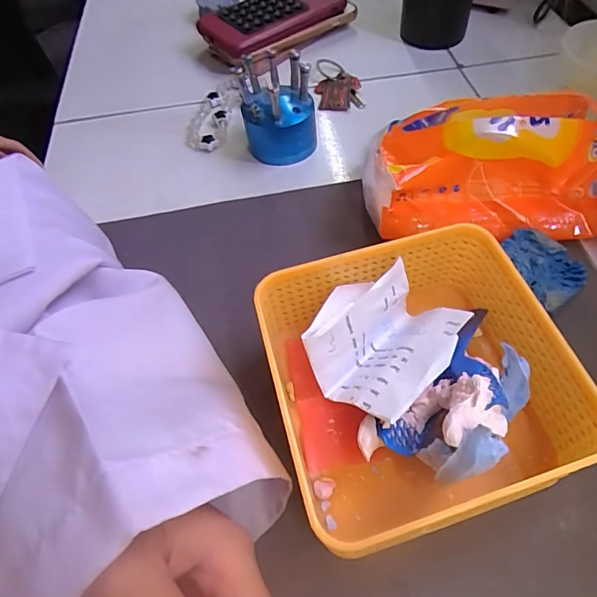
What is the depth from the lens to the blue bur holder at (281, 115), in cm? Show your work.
Edge pixels: (272, 57), (286, 166)
Actual size across the view ~ 8.9 cm
Apparent size = sqrt((286 - 272)**2 + (166 - 57)**2) = 110 px
Focal length ~ 430 px
Distance from the camera = focal length * actual size / apparent size = 430 * 8.9 / 110 = 34.8 cm
